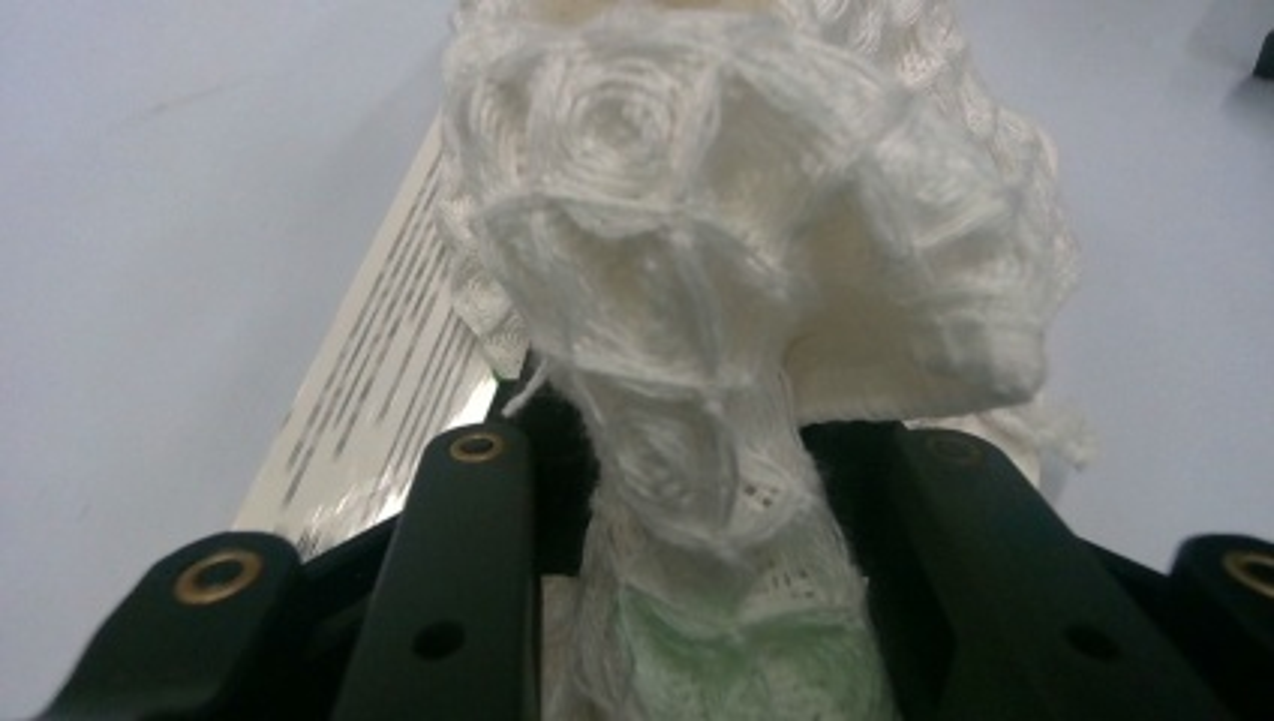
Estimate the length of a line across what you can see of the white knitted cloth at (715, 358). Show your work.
Actual size ≈ 6.9 cm
Endpoints: (494, 358), (1041, 358)
Apparent size = 1041 - 494 = 547 px
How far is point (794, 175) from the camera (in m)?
0.063
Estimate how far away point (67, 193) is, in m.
0.132
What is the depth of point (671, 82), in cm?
6.4
